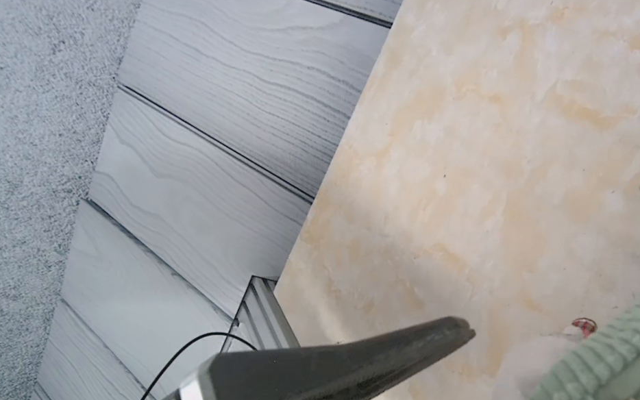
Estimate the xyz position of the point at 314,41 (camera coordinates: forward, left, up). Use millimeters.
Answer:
(610, -3, 166)

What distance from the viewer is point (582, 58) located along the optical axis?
324 mm

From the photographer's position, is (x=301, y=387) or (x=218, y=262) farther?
(x=218, y=262)

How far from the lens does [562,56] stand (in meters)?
0.34

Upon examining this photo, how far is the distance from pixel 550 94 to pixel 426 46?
0.620 ft

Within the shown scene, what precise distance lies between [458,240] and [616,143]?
14.4 centimetres

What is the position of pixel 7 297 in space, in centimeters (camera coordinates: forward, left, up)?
(68.8, 37.3, -12.4)

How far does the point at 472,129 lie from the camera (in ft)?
1.33

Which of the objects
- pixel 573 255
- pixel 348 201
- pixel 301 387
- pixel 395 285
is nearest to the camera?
pixel 301 387

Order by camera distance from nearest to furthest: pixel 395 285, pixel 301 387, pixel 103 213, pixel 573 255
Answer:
pixel 301 387 < pixel 573 255 < pixel 395 285 < pixel 103 213

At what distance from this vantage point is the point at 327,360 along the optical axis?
13.1cm

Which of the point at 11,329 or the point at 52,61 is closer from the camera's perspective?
the point at 52,61

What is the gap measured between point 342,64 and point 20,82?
32.4cm

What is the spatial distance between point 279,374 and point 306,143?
532 millimetres

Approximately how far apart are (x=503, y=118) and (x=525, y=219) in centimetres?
9.3

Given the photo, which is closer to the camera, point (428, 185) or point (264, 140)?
point (428, 185)

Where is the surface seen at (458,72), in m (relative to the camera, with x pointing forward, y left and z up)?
(0.447, -0.132, 0.111)

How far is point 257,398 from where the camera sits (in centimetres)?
12.9

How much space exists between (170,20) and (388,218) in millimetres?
306

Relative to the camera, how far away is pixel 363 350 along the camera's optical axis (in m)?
0.13

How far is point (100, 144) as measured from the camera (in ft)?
2.11

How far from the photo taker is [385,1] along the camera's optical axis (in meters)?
0.60

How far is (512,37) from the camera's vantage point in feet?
1.30
